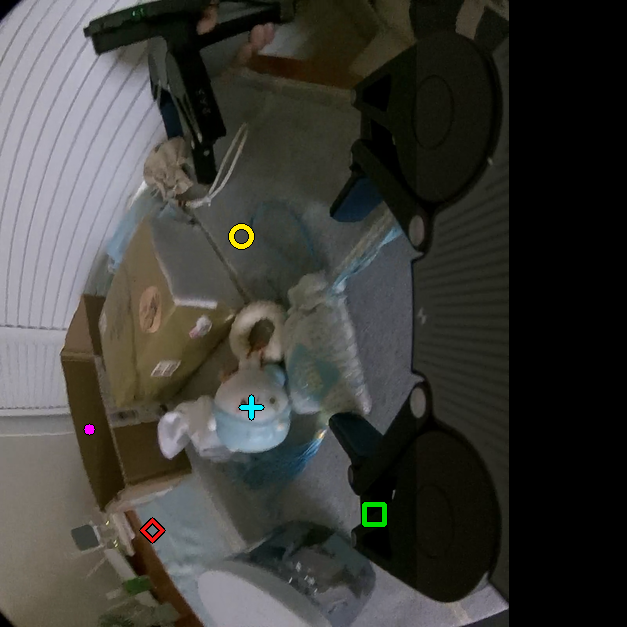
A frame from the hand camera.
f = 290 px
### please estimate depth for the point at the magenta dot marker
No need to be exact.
approximately 301 mm

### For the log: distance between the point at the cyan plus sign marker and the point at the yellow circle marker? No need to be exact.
approximately 122 mm

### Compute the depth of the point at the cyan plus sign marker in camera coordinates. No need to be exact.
approximately 144 mm

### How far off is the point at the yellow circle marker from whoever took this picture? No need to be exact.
approximately 207 mm

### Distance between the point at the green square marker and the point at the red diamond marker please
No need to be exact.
approximately 369 mm

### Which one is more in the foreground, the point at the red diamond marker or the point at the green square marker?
the point at the green square marker

